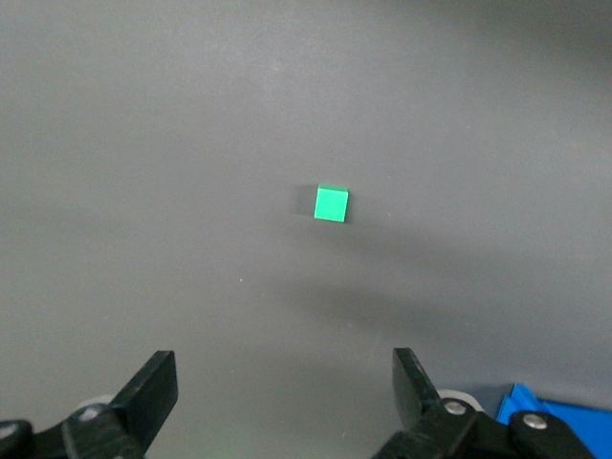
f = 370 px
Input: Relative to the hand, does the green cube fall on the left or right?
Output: right
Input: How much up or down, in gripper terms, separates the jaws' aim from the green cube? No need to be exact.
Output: up 8cm
